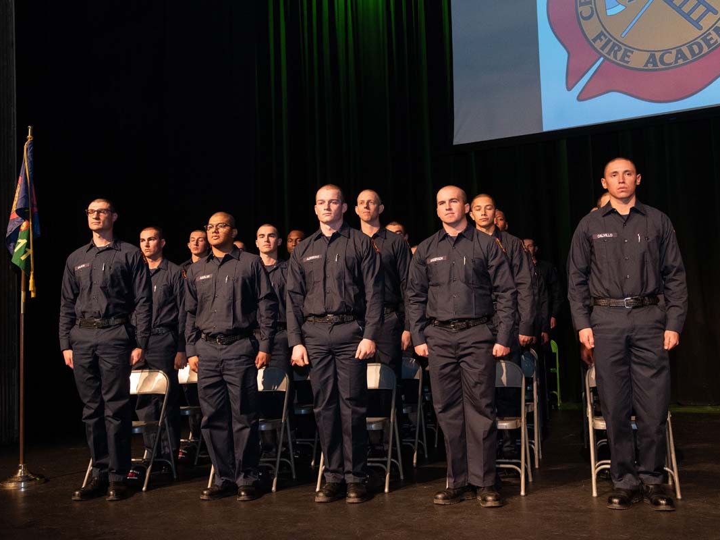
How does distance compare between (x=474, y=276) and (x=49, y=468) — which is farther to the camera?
(x=49, y=468)

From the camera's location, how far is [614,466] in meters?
3.96

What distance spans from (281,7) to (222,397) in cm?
667

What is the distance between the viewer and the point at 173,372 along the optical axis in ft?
17.7

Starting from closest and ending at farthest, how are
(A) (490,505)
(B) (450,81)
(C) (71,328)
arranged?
(A) (490,505) < (C) (71,328) < (B) (450,81)

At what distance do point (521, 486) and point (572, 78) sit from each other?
463 centimetres

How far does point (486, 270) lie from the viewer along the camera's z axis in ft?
13.7

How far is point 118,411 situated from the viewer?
179 inches

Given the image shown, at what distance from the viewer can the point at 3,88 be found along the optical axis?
683cm

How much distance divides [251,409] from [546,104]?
4.80 metres

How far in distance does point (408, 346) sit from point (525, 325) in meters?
1.05

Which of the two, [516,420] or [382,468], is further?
[382,468]

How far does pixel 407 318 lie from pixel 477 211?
3.25 feet

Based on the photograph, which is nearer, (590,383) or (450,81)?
(590,383)

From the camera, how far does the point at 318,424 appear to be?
4327 mm

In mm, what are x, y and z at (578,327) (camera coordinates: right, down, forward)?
(1166, 308, 4051)

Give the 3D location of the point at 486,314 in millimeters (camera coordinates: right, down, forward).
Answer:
(688, 244, 4119)

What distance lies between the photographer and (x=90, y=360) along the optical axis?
458 cm

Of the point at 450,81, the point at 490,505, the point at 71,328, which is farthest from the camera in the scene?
the point at 450,81

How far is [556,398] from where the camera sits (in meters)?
8.01

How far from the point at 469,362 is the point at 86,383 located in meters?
2.31

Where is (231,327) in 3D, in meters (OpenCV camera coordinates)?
(-0.75, 0.33, 4.41)

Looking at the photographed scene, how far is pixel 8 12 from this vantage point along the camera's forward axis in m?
6.90
